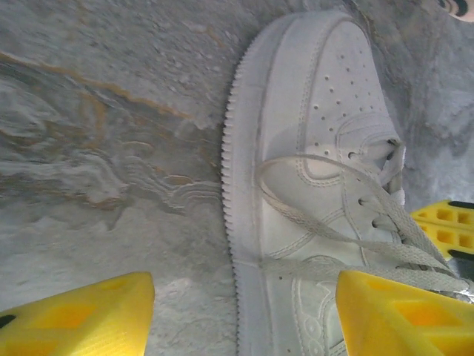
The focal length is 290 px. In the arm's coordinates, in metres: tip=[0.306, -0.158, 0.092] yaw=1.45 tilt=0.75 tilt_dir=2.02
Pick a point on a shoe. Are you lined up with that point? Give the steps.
Shoe: at (313, 151)
Where the gripper would land if lowered straight down: (152, 236)
Error right in the image ≈ 0.069 m
Error up in the image ≈ 0.045 m
Image right, in the arm's axes = (cos(yaw), sin(yaw)) = (cos(1.45), sin(1.45)) = (0.121, 0.993)
Image up, in the arm's axes = (-sin(yaw), cos(yaw)) = (-0.993, 0.121)
Move = error right × image right + error up × image up = 0.069 × (0.121, 0.993) + 0.045 × (-0.993, 0.121) = (-0.036, 0.074) m
Goal = tip + move = (0.306, -0.158) + (-0.036, 0.074) = (0.270, -0.084) m
Distance to move = √((-0.036)² + 0.074²) = 0.082 m
Lined up (within 0.02 m)? 0.082 ≥ 0.02, so no
